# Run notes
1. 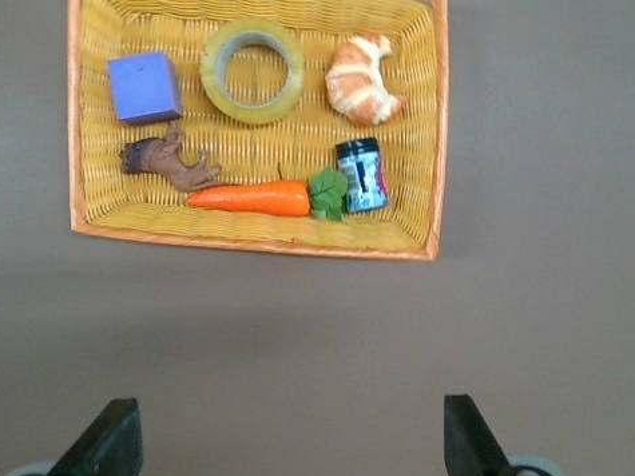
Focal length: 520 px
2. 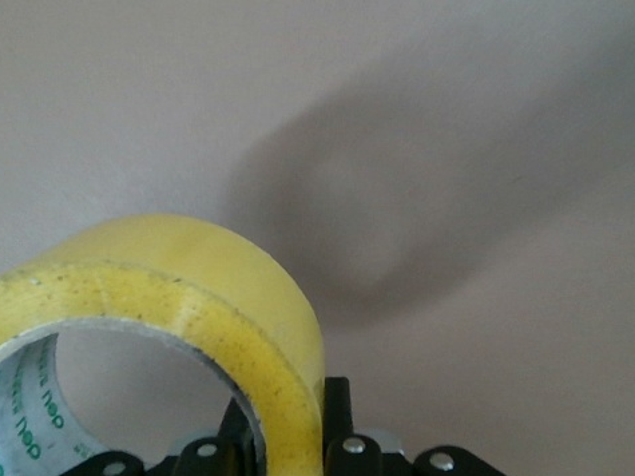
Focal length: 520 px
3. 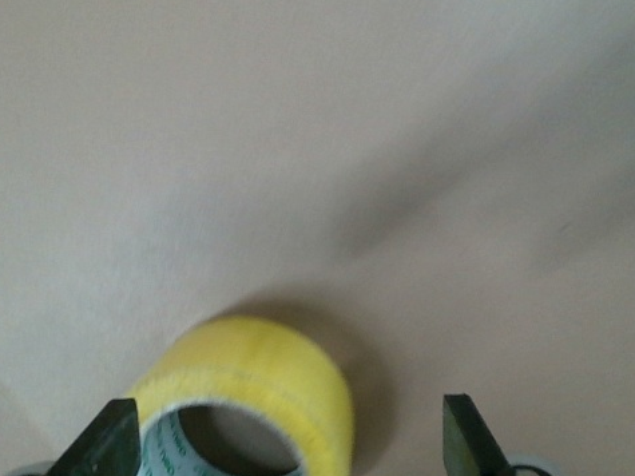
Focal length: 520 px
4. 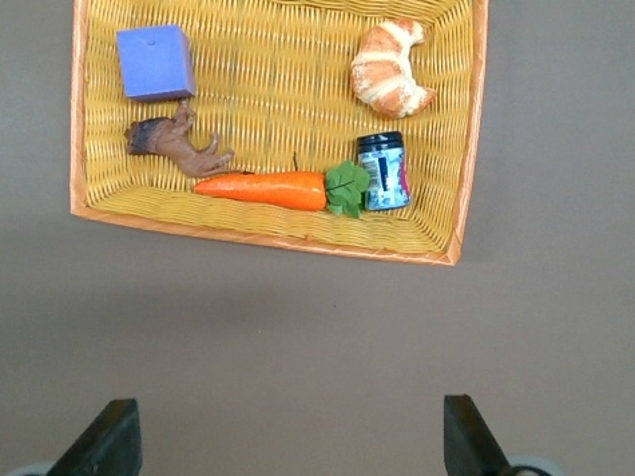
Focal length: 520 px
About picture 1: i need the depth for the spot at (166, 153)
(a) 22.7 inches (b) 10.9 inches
(a) 22.7 inches
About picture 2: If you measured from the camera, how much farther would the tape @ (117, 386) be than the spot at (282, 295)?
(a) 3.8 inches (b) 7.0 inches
(b) 7.0 inches
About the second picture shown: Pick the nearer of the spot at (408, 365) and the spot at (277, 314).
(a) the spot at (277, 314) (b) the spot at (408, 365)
(a) the spot at (277, 314)
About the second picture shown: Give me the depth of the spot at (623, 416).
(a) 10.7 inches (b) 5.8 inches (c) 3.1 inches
(a) 10.7 inches
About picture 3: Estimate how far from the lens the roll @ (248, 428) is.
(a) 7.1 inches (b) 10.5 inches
(b) 10.5 inches
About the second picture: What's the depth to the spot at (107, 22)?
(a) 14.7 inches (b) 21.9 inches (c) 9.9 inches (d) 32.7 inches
(c) 9.9 inches
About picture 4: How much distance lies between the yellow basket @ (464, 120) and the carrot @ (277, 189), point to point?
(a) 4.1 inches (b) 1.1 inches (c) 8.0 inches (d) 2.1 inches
(c) 8.0 inches
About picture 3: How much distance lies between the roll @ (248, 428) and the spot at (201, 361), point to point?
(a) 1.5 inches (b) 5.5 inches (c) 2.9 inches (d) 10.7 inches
(c) 2.9 inches
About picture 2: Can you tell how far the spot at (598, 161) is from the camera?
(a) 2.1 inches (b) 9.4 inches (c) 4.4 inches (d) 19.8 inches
(b) 9.4 inches
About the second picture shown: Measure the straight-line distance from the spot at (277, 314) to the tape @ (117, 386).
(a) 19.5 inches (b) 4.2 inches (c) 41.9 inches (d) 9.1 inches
(d) 9.1 inches
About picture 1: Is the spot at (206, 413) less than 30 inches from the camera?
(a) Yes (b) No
(a) Yes
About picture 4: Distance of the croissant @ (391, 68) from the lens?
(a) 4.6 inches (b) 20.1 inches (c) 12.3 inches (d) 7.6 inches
(b) 20.1 inches
